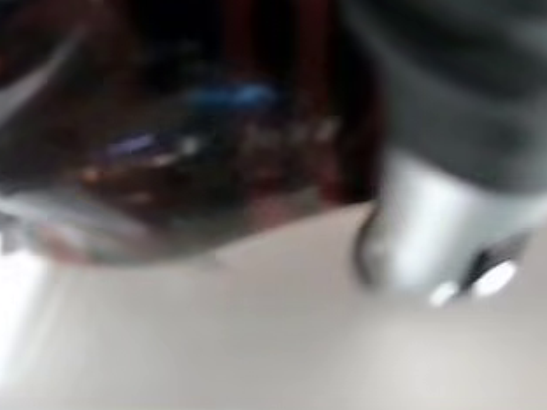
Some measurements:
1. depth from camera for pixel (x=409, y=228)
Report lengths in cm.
That's 10.8 cm.
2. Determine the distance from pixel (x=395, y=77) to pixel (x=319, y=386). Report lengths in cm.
That's roughly 7.3 cm.
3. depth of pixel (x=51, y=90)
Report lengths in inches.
Roughly 4.4 in from the viewpoint.
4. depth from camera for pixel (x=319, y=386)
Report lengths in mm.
123 mm or so.
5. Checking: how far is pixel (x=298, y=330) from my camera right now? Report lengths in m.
The camera is 0.131 m from pixel (x=298, y=330).
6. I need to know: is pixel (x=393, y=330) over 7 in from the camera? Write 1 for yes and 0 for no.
0
